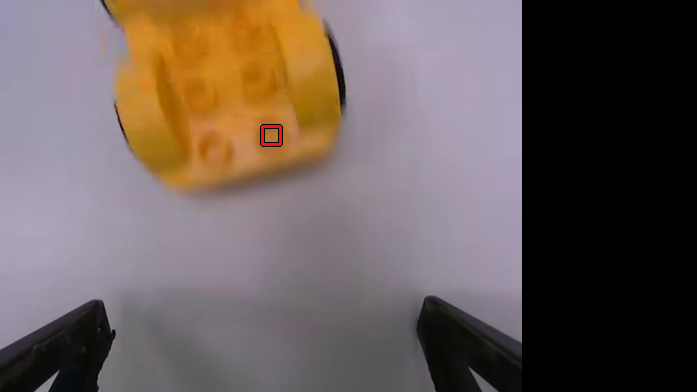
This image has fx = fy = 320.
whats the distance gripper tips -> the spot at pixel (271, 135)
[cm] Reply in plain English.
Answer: The spot at pixel (271, 135) is located 5.3 cm from the end effector's fingertips.
